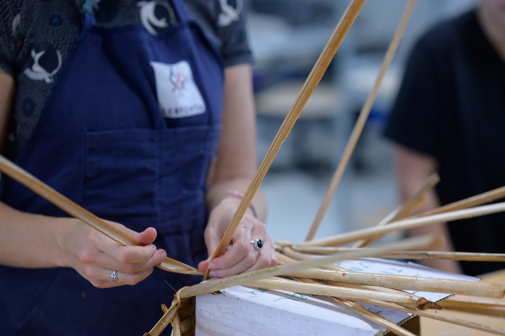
[INFO] sensor-to-thin bracelet at column 241, row 197 distance: 96 cm
